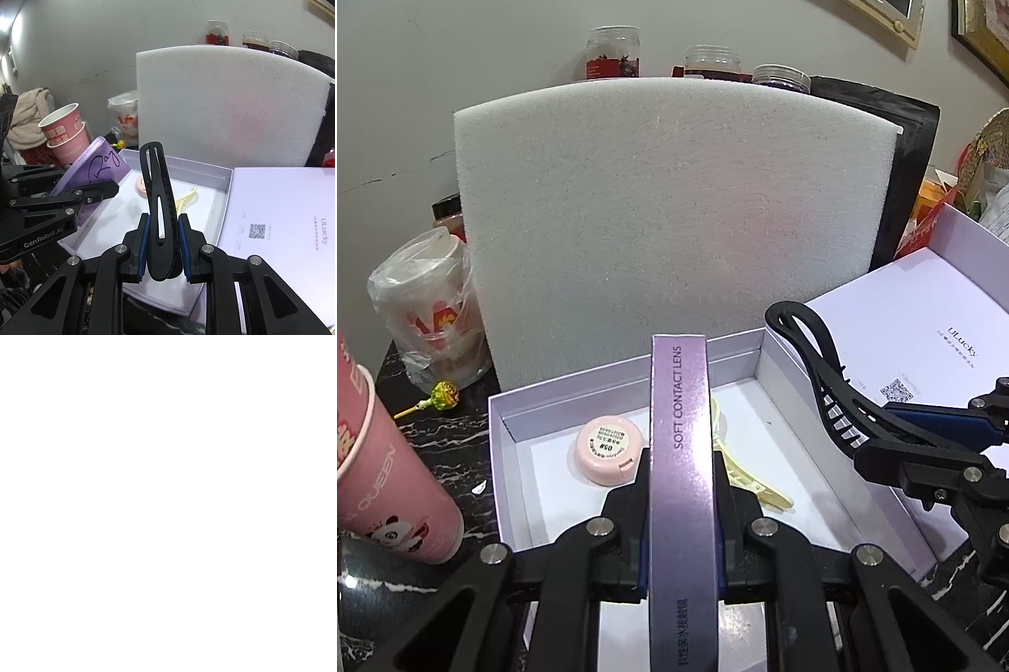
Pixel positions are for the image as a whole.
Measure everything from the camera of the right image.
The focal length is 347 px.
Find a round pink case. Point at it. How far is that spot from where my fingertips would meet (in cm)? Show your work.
Where the fingertips would meet: at (677, 461), depth: about 13.1 cm
Round pink case: at (609, 449), depth: about 22.8 cm
Ahead = object depth - fingertip depth = 22.8 - 13.1 = 9.7 cm
Right of the fingertips: about -4.6 cm
Down from the fingertips: about 1.9 cm
Straight-line distance = sqrt(ahead^2 + right^2 + down^2) = sqrt(9.7^2 + (-4.6)^2 + 1.9^2) = 10.9 cm
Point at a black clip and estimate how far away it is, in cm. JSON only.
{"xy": [815, 373], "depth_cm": 11.9}
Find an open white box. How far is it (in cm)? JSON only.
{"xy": [509, 486], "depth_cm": 19.7}
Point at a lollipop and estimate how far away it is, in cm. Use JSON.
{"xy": [442, 396], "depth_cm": 25.7}
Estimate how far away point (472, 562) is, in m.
0.06
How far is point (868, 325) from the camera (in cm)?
24.7
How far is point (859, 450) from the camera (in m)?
0.11
